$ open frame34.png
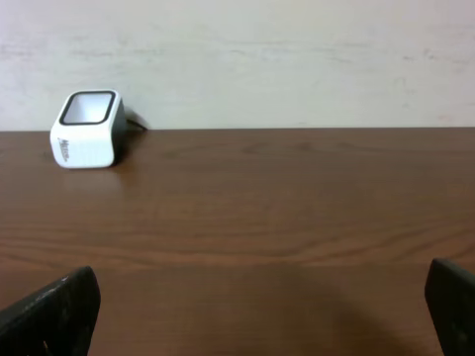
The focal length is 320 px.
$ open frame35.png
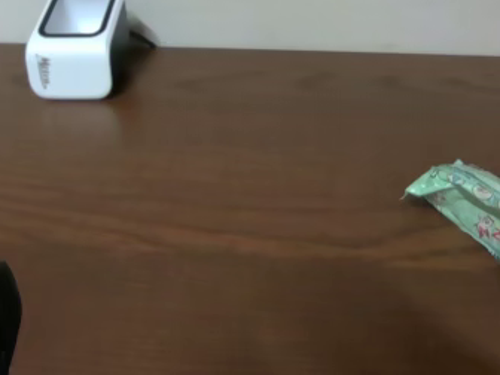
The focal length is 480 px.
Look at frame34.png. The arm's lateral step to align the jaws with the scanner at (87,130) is 24.4cm left.
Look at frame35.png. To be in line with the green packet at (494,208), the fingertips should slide 15.1cm right.
